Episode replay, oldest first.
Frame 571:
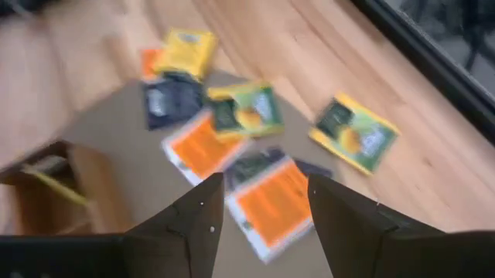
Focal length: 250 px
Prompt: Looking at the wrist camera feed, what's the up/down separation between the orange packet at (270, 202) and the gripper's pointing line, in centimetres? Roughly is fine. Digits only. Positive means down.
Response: 8

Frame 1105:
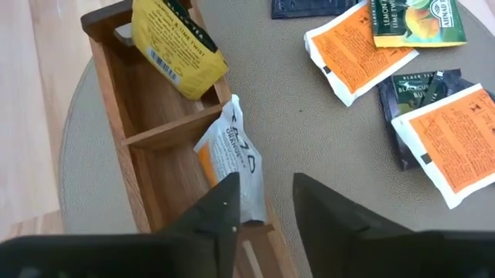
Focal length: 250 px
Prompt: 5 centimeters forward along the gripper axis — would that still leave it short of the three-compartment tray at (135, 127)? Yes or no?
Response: yes

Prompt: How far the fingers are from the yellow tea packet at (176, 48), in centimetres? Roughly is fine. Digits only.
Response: 10

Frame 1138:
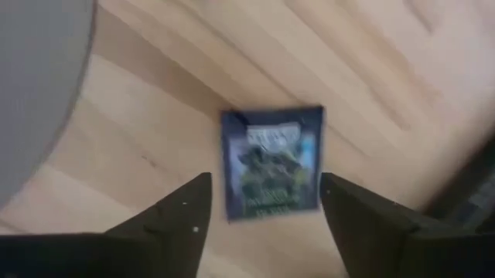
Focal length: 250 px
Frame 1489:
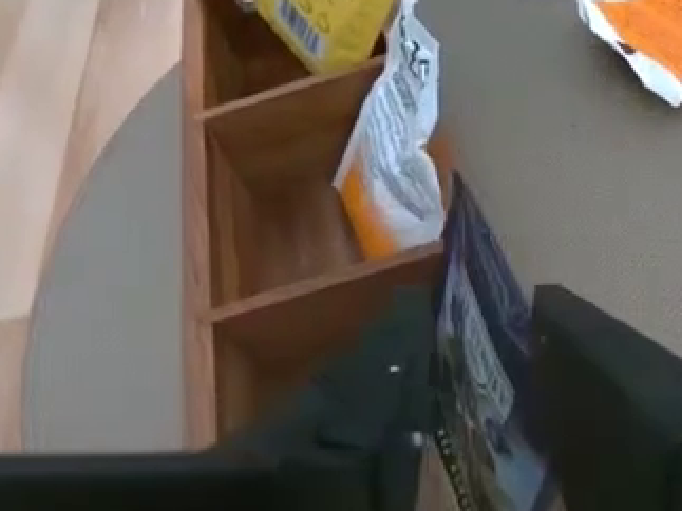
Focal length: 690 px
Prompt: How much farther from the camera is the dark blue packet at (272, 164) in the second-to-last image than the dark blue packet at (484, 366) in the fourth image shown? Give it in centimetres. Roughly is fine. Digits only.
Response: 4

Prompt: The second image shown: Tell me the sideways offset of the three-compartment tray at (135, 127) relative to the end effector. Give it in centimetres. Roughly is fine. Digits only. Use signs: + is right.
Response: -9

